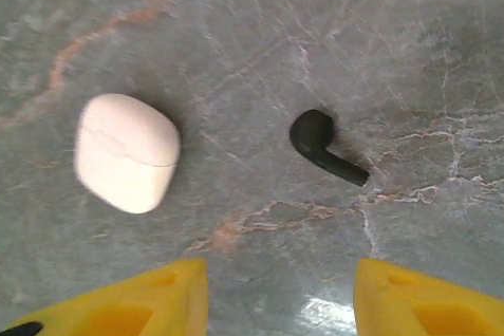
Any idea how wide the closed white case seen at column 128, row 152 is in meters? 0.045 m
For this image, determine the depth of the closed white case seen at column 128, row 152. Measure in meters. 0.163 m
